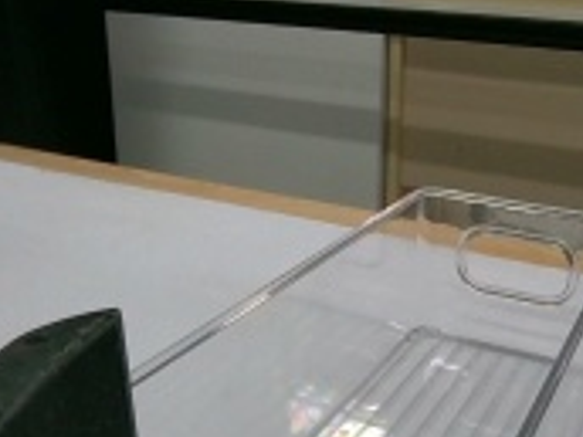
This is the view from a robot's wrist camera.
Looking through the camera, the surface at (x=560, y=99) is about 1.389 m away.
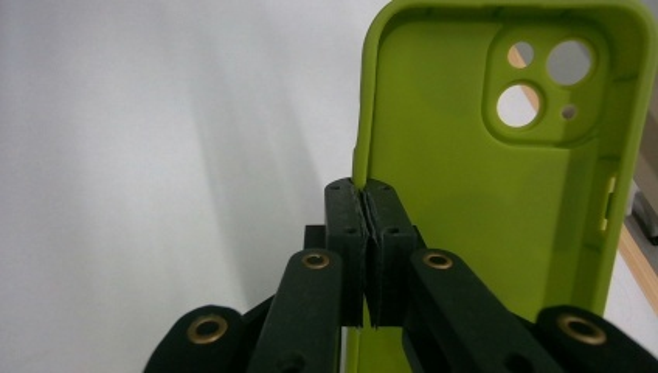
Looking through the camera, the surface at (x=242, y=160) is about 0.192 m away.
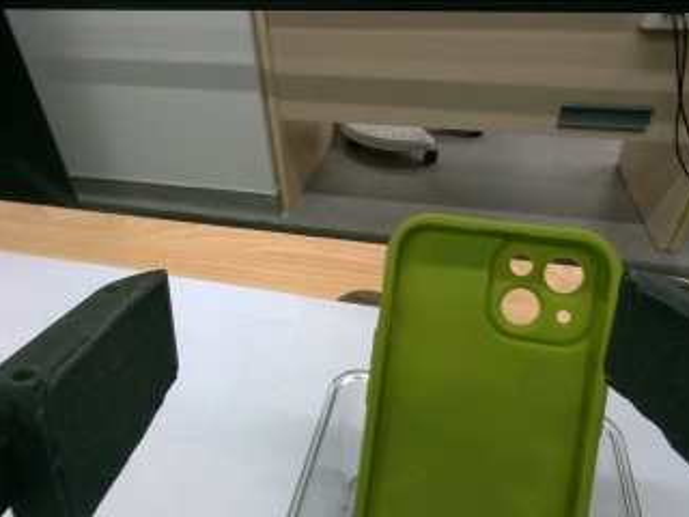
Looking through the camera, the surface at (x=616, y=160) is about 1.750 m away.
